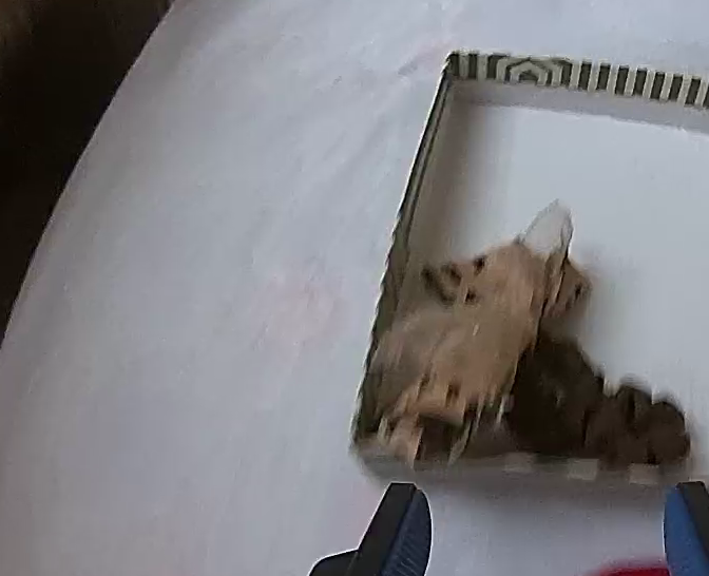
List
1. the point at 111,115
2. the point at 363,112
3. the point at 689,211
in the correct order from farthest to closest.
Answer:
the point at 111,115, the point at 363,112, the point at 689,211

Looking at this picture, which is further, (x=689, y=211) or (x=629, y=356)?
(x=689, y=211)

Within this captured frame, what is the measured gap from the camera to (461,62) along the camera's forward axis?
0.34 m

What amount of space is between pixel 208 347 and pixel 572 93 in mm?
230

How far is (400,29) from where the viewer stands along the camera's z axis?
0.39 metres

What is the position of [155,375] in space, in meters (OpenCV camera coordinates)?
(-0.091, 0.037, 0.282)

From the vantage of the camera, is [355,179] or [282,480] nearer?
[282,480]

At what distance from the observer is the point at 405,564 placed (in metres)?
0.10

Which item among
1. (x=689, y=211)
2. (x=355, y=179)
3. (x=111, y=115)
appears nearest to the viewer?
(x=689, y=211)

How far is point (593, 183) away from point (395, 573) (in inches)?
10.31

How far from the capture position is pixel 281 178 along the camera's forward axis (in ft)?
1.12

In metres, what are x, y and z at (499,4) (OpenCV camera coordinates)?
(0.082, -0.180, 0.377)

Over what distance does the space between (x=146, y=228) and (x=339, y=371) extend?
5.55 inches

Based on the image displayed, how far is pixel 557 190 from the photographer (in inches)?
12.17

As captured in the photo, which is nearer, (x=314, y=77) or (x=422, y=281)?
(x=422, y=281)

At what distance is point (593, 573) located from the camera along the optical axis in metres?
0.20

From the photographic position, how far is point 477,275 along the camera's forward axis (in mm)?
279

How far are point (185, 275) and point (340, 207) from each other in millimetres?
84

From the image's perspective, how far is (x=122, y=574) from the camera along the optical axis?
0.23m

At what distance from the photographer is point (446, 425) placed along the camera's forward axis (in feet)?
0.64

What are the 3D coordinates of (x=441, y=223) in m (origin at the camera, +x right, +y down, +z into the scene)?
(0.040, -0.030, 0.302)

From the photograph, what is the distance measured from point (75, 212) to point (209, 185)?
8.4 cm

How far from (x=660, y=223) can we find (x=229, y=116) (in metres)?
0.25
